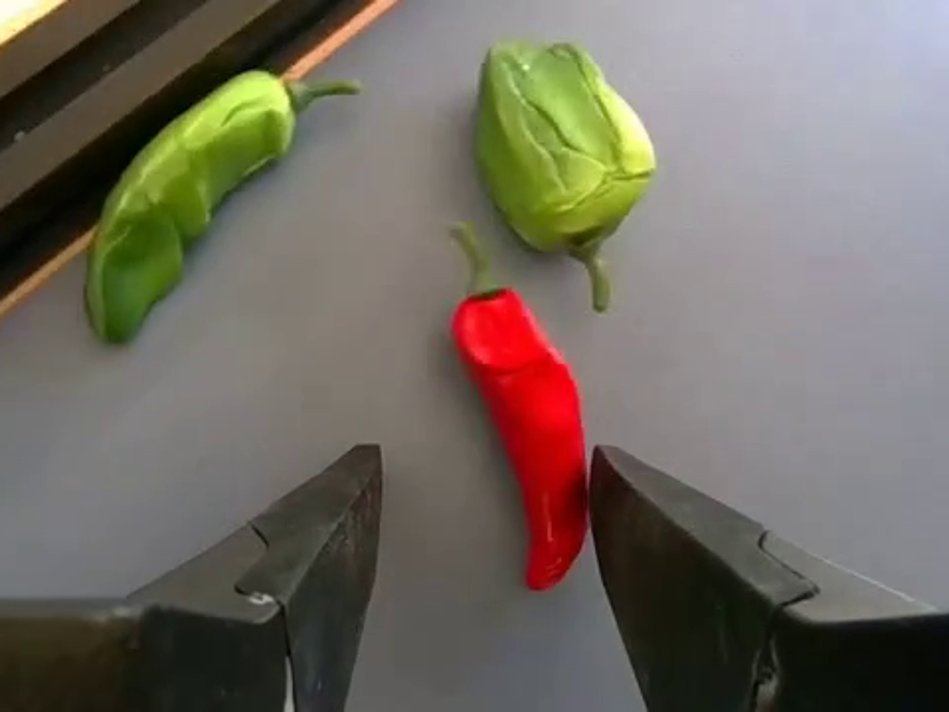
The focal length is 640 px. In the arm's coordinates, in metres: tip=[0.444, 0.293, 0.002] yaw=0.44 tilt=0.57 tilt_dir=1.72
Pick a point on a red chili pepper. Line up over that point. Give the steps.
Red chili pepper: pixel (520, 430)
Where the gripper would land: (482, 474)
Error right in the image ≈ 0.004 m
Error up in the image ≈ 0.007 m
Image right, in the arm's axes = (cos(yaw), sin(yaw)) = (cos(0.44), sin(0.44)) = (0.905, 0.426)
Image up, in the arm's axes = (-sin(yaw), cos(yaw)) = (-0.426, 0.905)
Move = error right × image right + error up × image up = 0.004 × (0.905, 0.426) + 0.007 × (-0.426, 0.905) = (0.001, 0.008) m
Goal = tip + move = (0.444, 0.293) + (0.001, 0.008) = (0.445, 0.301) m
Distance to move = √(0.001² + 0.008²) = 0.008 m
Lined up before the move (within 0.02 m)? 0.008 < 0.02, so yes
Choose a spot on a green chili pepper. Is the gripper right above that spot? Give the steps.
Green chili pepper: pixel (174, 192)
Where the gripper would land: (482, 474)
Error right in the image ≈ -0.054 m
Error up in the image ≈ 0.043 m
Image right, in the arm's axes = (cos(yaw), sin(yaw)) = (cos(0.44), sin(0.44)) = (0.905, 0.426)
Image up, in the arm's axes = (-sin(yaw), cos(yaw)) = (-0.426, 0.905)
Move = error right × image right + error up × image up = -0.054 × (0.905, 0.426) + 0.043 × (-0.426, 0.905) = (-0.067, 0.016) m
Goal = tip + move = (0.444, 0.293) + (-0.067, 0.016) = (0.377, 0.309) m
Distance to move = √((-0.067)² + 0.016²) = 0.069 m
Lined up (within 0.02 m)? 0.069 ≥ 0.02, so no
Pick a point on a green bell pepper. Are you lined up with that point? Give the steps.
Green bell pepper: pixel (562, 147)
Where the gripper would land: (482, 474)
Error right in the image ≈ 0.009 m
Error up in the image ≈ 0.055 m
Image right, in the arm's axes = (cos(yaw), sin(yaw)) = (cos(0.44), sin(0.44)) = (0.905, 0.426)
Image up, in the arm's axes = (-sin(yaw), cos(yaw)) = (-0.426, 0.905)
Move = error right × image right + error up × image up = 0.009 × (0.905, 0.426) + 0.055 × (-0.426, 0.905) = (-0.015, 0.054) m
Goal = tip + move = (0.444, 0.293) + (-0.015, 0.054) = (0.429, 0.347) m
Distance to move = √((-0.015)² + 0.054²) = 0.056 m
Lined up (within 0.02 m)? 0.056 ≥ 0.02, so no
